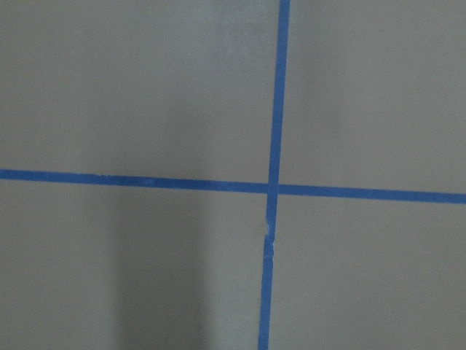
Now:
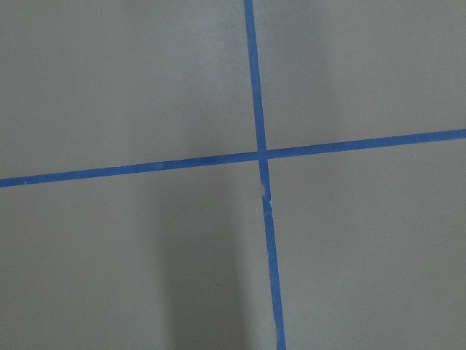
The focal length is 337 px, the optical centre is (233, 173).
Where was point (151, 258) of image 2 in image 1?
[124, 288]
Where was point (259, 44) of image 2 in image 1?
[289, 58]
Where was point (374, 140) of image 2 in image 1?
[399, 192]
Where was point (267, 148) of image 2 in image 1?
[279, 182]
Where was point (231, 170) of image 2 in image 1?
[234, 200]
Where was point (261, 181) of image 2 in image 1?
[267, 218]
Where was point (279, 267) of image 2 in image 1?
[271, 317]
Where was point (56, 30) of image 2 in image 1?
out of view
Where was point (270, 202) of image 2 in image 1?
[273, 243]
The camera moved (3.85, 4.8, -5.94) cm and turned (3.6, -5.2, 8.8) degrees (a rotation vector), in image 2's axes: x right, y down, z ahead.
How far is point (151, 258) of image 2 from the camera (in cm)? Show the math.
Match in image 1: (124, 288)
Lens distortion: small
Corrected for the turn = (124, 288) rotated by (-3.6, 5.2, -8.8) degrees = (175, 322)
Disparity in y = 322 - 258 = 64 px
Pixels from centre = 322 - 173 = 149 px
Depth = (focal length × move down - pixels from centre × move ahead) / disparity = (337 × 4.8 - 149 × (-5.94)) / 64 = (1617.6 - (-885.06)) / 64 = 2502.66 / 64 = 39.1 cm
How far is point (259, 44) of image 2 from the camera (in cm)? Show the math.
Match in image 1: (289, 58)
Lens distortion: small
Corrected for the turn = (289, 58) rotated by (-3.6, 5.2, -8.8) degrees = (303, 70)
Disparity in x = 303 - 259 = 44 px
Pixels from centre = 303 - 233 = 70 px
Depth = (focal length × move right - pixels from centre × move ahead) / disparity = (337 × 3.85 - 70 × (-5.94)) / 44 = (1297.45 - (-415.8)) / 44 = 1713.25 / 44 = 38.9 cm
